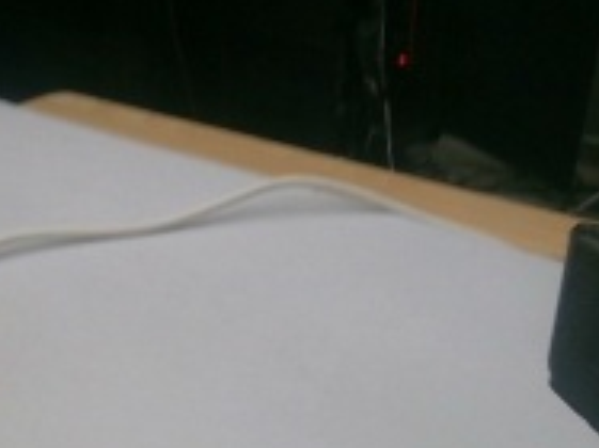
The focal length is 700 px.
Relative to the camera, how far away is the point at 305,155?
58.1cm

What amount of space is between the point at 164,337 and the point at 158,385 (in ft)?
0.112

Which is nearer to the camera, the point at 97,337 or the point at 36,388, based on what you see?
the point at 36,388

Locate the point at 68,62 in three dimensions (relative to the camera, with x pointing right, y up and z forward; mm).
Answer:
(-450, 317, 1302)

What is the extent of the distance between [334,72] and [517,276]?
54.92 inches

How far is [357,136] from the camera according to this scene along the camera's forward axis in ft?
6.800

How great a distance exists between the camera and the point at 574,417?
31.0cm

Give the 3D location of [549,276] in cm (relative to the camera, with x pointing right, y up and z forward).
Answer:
(13.4, -2.9, 41.0)

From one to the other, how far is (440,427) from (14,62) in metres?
1.066

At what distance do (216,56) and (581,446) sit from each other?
1.561 meters

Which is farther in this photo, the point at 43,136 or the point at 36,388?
the point at 43,136

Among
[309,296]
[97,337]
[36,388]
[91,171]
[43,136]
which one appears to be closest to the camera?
[36,388]

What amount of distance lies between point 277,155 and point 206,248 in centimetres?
17.7

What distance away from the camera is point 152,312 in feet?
1.170

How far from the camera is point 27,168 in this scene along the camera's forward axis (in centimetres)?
51.6

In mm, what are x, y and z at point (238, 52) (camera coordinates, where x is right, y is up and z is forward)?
(-156, 428, 1730)

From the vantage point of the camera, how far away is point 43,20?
1207 mm

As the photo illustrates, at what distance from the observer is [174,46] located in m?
1.637

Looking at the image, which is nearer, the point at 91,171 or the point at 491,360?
the point at 491,360

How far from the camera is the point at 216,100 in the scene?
178.2cm

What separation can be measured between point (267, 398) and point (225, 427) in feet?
0.083

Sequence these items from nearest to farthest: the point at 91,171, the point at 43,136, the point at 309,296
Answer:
1. the point at 309,296
2. the point at 91,171
3. the point at 43,136

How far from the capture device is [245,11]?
66.37 inches
